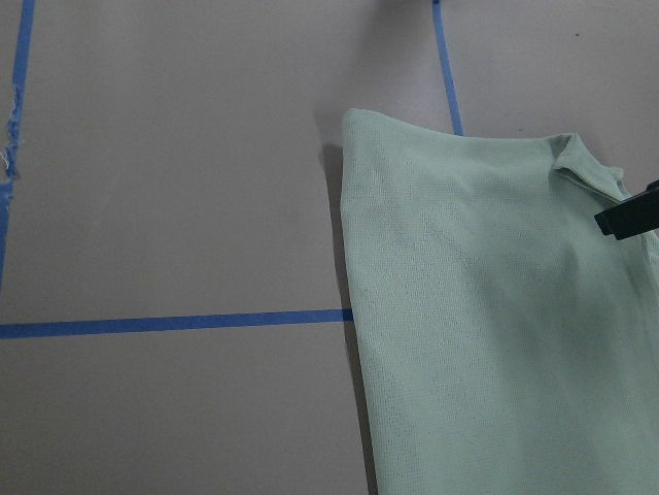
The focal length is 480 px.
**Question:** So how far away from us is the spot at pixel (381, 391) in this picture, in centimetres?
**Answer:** 37.5 centimetres

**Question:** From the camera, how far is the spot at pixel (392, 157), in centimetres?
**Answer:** 44.8 centimetres

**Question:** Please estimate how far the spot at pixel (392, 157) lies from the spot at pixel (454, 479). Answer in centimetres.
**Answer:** 27.7 centimetres

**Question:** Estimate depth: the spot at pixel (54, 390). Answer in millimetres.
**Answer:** 329 millimetres

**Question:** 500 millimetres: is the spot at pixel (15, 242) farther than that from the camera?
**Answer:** nope

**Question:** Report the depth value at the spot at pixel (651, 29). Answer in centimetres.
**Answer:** 61.1 centimetres

